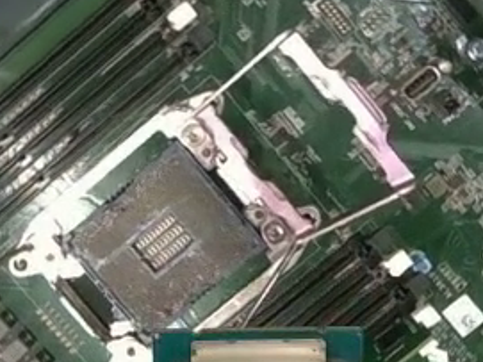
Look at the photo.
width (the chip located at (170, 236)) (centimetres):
6
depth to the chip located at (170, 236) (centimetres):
26
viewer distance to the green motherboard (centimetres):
26
